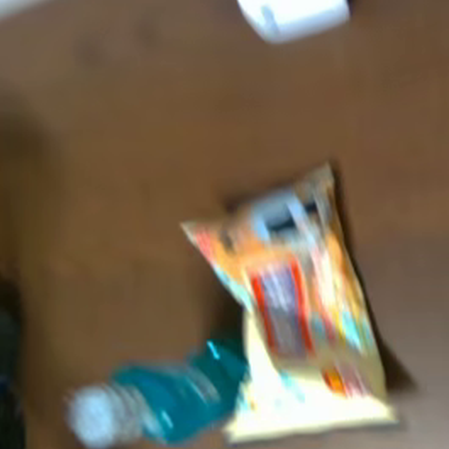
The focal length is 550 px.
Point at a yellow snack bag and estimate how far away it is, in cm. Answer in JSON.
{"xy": [275, 251], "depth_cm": 44.4}
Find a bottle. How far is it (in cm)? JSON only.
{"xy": [161, 402], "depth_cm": 37.5}
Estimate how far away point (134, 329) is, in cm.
55.5
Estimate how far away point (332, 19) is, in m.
0.505
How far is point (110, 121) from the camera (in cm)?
61.2
